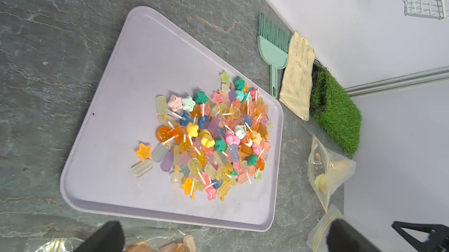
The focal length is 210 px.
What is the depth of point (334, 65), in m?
0.78
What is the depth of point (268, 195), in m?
0.45
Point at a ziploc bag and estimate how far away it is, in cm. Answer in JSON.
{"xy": [331, 168], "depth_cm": 57.1}
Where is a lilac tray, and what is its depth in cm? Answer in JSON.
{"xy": [160, 63], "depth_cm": 32.4}
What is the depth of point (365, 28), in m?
0.62
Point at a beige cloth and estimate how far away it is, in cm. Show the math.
Location: (296, 86)
Endpoints: (293, 112), (300, 35)
Span in the image = sqrt((300 - 293)^2 + (112 - 35)^2) = 77 px
Actual span: about 22.6 cm
Distance = focal length * actual span / span in the image = 210 * 22.6 / 77 = 61.6 cm
